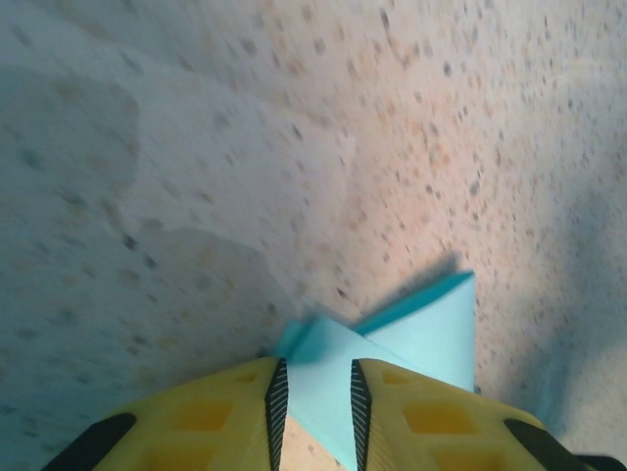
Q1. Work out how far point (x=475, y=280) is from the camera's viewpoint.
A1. 5.3 inches

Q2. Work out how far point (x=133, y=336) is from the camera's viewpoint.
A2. 2.9 inches

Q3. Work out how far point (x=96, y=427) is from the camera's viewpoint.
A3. 2.4 inches

